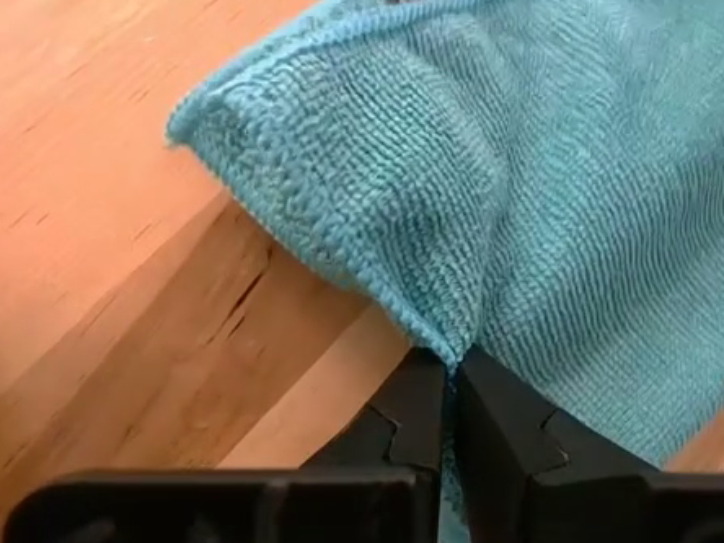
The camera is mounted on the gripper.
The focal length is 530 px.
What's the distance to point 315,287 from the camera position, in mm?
About 128 millimetres from the camera.
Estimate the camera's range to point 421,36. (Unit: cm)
Roughly 11.7 centimetres.
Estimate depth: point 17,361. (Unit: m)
0.118 metres.
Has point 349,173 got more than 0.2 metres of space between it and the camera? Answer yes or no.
no
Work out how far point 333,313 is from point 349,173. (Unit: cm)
It comes to 3.8 centimetres.
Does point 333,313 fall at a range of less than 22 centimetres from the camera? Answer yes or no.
yes
